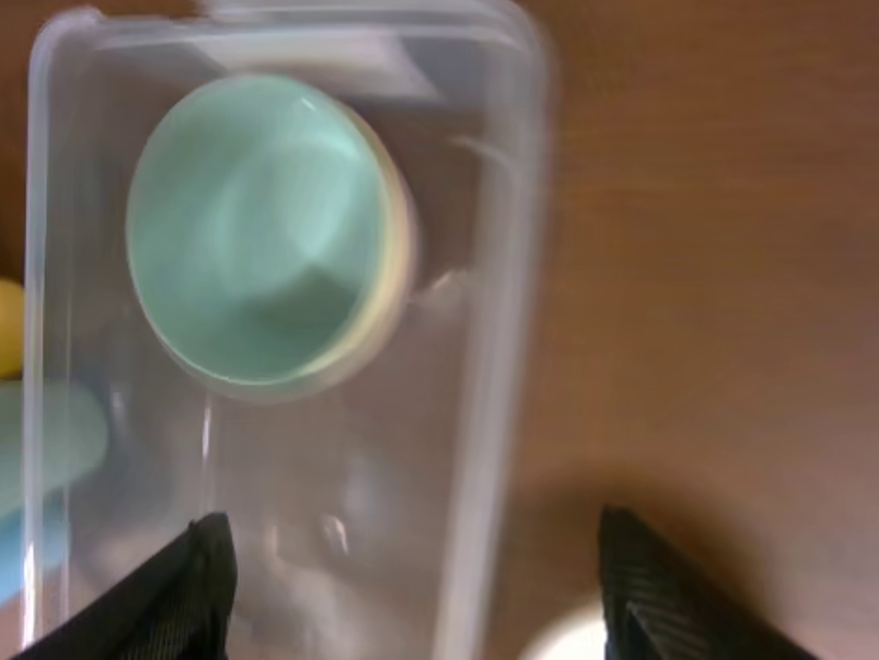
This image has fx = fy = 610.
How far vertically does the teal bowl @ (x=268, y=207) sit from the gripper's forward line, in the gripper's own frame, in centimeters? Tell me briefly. A correction of 0.3cm up.
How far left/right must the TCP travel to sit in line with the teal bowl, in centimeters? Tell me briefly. 6.4cm to the left, approximately.
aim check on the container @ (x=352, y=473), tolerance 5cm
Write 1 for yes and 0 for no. 0
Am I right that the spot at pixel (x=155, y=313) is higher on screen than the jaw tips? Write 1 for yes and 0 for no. 1.
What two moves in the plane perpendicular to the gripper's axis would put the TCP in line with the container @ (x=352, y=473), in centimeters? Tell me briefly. It's 2.6cm to the left and 12.2cm down.
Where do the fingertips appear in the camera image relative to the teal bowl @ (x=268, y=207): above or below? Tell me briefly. In the camera image, the fingertips are below the teal bowl @ (x=268, y=207).
